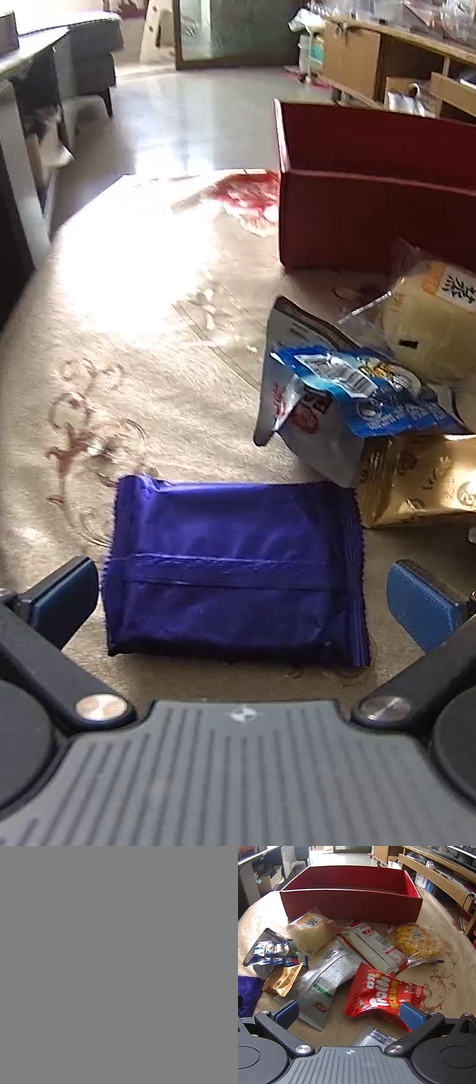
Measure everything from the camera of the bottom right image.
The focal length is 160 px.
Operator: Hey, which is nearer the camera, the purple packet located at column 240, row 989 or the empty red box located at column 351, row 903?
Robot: The purple packet
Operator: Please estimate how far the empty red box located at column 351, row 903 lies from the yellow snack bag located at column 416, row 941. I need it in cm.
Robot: About 13.9cm
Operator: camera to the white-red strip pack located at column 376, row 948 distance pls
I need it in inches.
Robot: About 9.9in
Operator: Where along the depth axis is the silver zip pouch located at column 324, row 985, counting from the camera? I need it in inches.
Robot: About 7.1in
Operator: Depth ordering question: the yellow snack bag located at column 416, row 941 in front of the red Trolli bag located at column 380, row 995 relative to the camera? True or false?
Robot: False
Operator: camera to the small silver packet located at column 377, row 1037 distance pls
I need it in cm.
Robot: About 16.2cm
